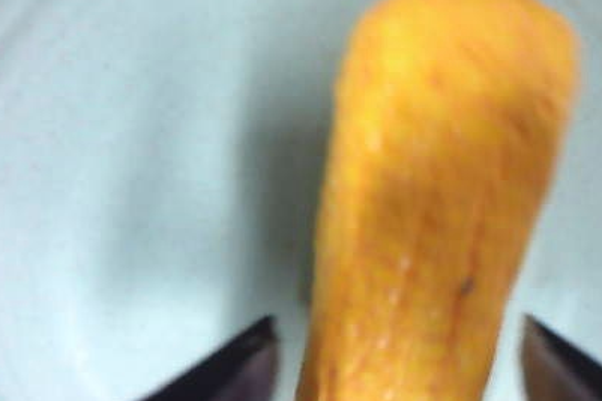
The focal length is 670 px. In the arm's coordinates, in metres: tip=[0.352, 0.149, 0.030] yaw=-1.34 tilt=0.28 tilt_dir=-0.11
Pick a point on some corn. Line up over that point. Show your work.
Corn: pixel (434, 266)
Where the gripper would land: (400, 333)
Offset right in the image: about 0.003 m
Offset up in the image: about 0.018 m
Image right, in the arm's axes = (cos(yaw), sin(yaw)) = (cos(-1.34), sin(-1.34)) = (0.229, -0.973)
Image up, in the arm's axes = (-sin(yaw), cos(yaw)) = (0.973, 0.229)
Move = offset right * image right + offset up * image up = 0.003 * (0.229, -0.973) + 0.018 * (0.973, 0.229) = (0.018, 0.001) m
New position = tip + move = (0.352, 0.149) + (0.018, 0.001) = (0.370, 0.150) m
Distance to move = sqrt(0.018^2 + 0.001^2) = 0.018 m
Lined up to begin with (within 0.02 m)? 0.018 < 0.02, so yes
